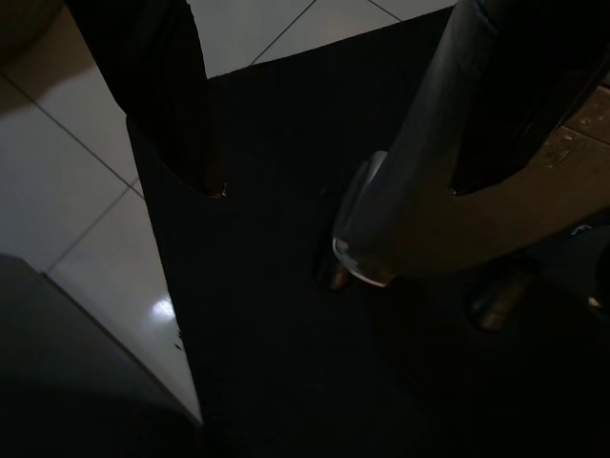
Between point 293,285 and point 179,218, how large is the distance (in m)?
0.23

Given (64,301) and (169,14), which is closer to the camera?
(169,14)

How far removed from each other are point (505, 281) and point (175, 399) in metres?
0.55

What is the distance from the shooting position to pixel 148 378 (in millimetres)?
585

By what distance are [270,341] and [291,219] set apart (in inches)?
8.06

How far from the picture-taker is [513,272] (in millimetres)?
590

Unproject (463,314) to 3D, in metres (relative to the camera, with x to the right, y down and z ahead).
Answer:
(0.254, 0.128, 0.611)

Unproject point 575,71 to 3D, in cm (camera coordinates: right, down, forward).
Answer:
(4.8, -2.9, 6.7)

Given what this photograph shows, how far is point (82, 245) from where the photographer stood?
659 mm

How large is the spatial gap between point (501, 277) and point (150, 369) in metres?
0.58

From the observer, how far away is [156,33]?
0.07 metres

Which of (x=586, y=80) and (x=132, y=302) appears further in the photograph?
(x=132, y=302)

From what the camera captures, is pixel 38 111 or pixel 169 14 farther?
pixel 38 111

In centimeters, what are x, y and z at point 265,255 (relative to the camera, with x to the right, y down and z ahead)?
(-7.0, 3.4, 64.0)

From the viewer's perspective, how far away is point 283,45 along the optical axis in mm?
768

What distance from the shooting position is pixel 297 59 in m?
0.75

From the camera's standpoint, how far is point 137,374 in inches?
22.63

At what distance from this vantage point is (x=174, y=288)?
621 millimetres

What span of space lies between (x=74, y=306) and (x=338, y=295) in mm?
440

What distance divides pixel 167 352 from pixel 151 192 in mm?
279

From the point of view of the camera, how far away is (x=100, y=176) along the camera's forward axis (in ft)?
2.29
